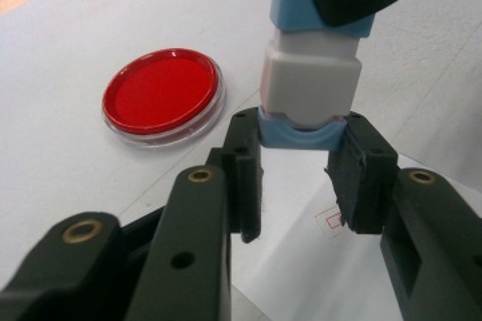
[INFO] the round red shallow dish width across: 7.7 cm
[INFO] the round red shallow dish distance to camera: 18.6 cm
